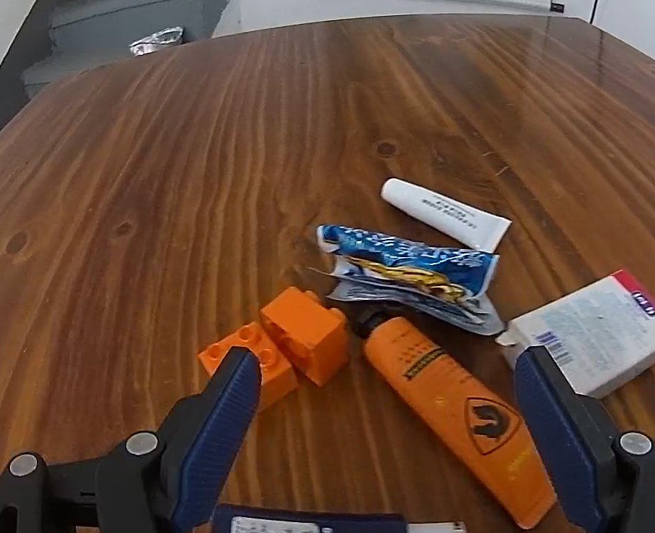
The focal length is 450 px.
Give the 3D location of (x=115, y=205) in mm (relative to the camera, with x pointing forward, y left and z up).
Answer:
(319, 167, 45)

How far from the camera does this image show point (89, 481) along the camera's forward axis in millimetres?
72

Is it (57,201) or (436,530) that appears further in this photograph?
(57,201)

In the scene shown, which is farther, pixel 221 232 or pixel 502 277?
pixel 221 232

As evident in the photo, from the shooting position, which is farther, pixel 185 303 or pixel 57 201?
pixel 57 201

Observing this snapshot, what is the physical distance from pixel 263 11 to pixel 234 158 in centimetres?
125.4

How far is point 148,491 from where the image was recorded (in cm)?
6.8

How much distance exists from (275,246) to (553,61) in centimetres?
43.6

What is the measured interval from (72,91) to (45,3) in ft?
4.904

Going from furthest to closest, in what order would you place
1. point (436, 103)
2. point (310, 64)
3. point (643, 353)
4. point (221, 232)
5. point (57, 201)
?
point (310, 64)
point (436, 103)
point (57, 201)
point (221, 232)
point (643, 353)

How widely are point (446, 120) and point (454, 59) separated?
168 millimetres

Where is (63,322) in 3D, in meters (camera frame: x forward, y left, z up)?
(0.239, 0.164, -0.036)

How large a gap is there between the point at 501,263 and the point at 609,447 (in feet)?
0.581

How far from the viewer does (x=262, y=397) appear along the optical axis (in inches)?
7.30

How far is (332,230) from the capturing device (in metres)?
0.212

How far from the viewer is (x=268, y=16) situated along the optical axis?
1.331 metres

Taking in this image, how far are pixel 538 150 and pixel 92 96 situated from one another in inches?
21.97

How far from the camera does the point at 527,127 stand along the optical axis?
0.338 meters

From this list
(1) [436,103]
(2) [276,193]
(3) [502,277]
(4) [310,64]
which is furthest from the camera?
(4) [310,64]

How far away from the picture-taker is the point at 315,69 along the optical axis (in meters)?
0.469

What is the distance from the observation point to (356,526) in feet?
0.430

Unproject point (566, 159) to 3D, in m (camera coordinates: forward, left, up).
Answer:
(0.301, -0.183, 0.081)

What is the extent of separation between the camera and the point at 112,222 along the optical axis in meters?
0.304
